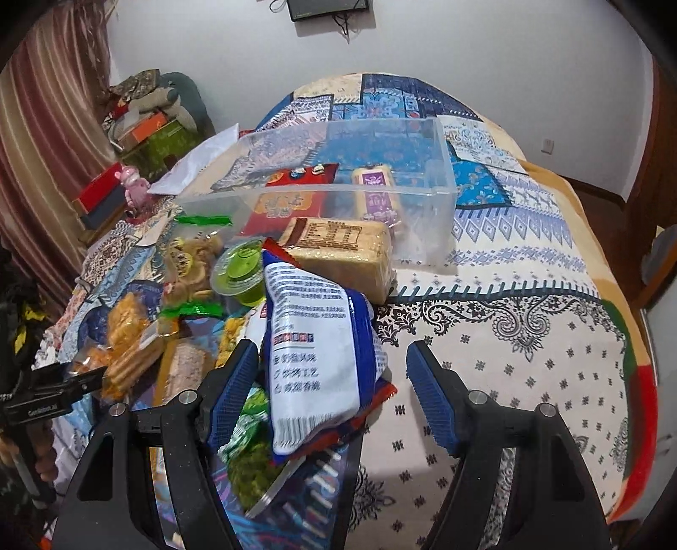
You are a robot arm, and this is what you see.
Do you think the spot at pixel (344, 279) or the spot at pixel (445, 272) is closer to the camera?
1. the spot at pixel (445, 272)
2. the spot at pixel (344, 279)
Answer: 2
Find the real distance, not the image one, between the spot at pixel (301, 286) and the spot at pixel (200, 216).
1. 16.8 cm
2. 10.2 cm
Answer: 1
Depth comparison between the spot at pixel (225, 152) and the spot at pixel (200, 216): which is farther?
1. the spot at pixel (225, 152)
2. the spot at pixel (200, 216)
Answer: 1
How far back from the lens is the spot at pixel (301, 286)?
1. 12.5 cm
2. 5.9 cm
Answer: 1
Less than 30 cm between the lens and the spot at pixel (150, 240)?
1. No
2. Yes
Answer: 1
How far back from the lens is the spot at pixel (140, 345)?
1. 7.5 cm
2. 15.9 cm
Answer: 2
